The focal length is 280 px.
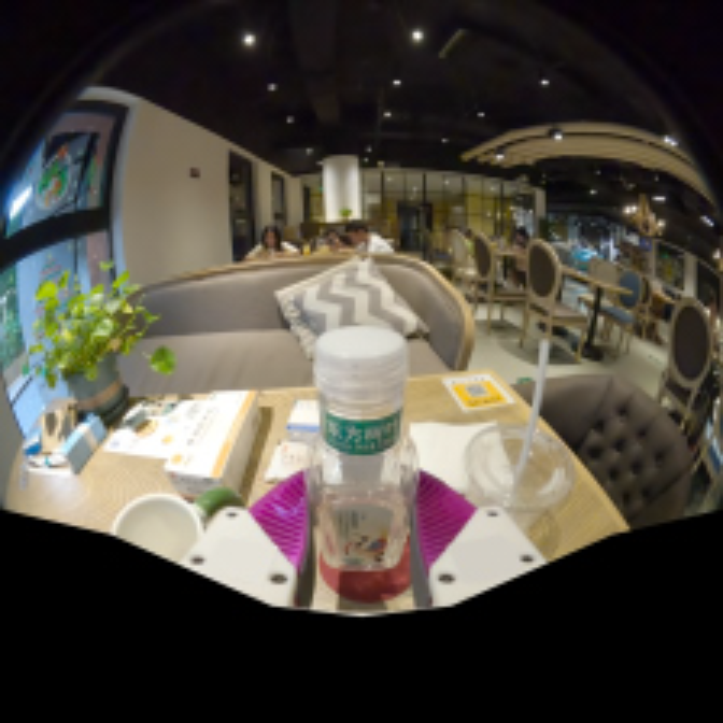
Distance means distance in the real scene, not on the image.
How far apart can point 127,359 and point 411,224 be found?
18.754 ft

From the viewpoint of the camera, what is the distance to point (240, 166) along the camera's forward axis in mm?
3011

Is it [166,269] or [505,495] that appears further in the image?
[166,269]

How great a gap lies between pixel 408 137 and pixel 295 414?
17.728 feet

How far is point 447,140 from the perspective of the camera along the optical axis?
3.774m

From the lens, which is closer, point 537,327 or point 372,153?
point 537,327

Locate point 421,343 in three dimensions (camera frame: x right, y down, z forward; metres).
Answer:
(0.232, -0.066, 1.090)

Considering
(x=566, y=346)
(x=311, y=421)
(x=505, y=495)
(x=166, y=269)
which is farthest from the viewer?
(x=566, y=346)

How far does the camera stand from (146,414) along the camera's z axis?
38.2 cm

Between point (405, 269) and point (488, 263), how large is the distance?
160.6 cm

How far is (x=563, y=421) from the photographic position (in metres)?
0.569

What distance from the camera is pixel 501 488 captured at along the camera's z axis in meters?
0.151

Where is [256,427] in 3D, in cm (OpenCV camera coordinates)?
(-14.5, 9.2, 36.2)

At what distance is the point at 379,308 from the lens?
1083 millimetres

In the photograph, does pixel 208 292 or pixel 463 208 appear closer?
pixel 208 292

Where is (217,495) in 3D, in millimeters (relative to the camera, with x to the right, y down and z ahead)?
(-110, 103, 177)

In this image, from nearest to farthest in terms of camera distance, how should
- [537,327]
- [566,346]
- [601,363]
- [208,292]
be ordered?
1. [208,292]
2. [601,363]
3. [566,346]
4. [537,327]

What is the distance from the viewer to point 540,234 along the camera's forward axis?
4684 mm

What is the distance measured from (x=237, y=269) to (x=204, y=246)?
1607 millimetres

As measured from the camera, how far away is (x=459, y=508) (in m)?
0.102

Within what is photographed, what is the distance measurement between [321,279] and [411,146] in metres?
5.161

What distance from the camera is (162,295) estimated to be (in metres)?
1.184

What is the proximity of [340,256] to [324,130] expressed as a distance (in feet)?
13.199
